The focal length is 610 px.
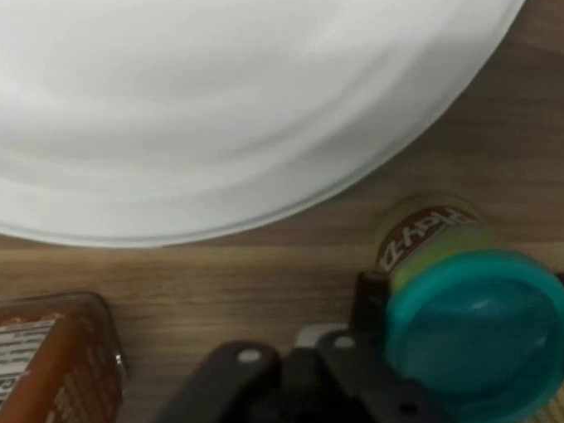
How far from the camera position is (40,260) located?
19.9cm

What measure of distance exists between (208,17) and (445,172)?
0.264ft

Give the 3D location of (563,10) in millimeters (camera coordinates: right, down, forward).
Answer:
(77, -55, 159)

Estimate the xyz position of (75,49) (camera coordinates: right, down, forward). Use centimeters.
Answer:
(-5.4, -4.3, 17.0)

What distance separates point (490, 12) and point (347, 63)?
3.9 cm

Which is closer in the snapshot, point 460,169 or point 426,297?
point 426,297

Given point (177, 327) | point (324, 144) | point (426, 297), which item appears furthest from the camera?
point (177, 327)

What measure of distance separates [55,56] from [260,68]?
0.176ft

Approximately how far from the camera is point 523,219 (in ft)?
0.612

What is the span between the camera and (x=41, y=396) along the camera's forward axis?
6.38 inches

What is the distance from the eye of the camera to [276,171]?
169 millimetres

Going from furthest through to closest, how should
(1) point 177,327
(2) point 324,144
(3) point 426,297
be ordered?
(1) point 177,327, (2) point 324,144, (3) point 426,297

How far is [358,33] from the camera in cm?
16.1

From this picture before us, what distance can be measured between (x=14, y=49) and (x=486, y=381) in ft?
0.488

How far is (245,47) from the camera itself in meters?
0.167

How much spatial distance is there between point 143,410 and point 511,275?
148 mm

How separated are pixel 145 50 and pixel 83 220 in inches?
1.92

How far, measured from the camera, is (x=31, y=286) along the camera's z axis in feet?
0.666

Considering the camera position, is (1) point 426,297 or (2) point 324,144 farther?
(2) point 324,144

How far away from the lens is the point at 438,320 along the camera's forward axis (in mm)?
143

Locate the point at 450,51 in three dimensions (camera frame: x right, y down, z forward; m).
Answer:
(0.043, -0.040, 0.150)

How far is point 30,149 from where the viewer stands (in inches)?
6.96

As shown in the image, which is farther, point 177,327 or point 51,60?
point 177,327
